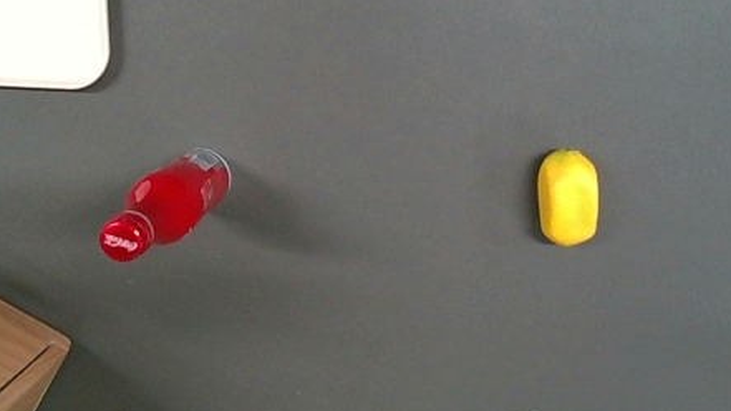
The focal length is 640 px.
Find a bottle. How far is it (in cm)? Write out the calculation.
Pixel: (171, 199)
Edges: (139, 180), (188, 232)
Span in the image = √((188 − 139)² + (232 − 180)²) = 71 px
Actual span ≈ 5.0 cm
Depth = focal length × actual span ÷ span in the image = 640 × 5.0 ÷ 71 = 45.1 cm
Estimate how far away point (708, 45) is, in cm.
52.4
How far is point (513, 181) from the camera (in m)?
0.56
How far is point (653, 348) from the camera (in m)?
0.59
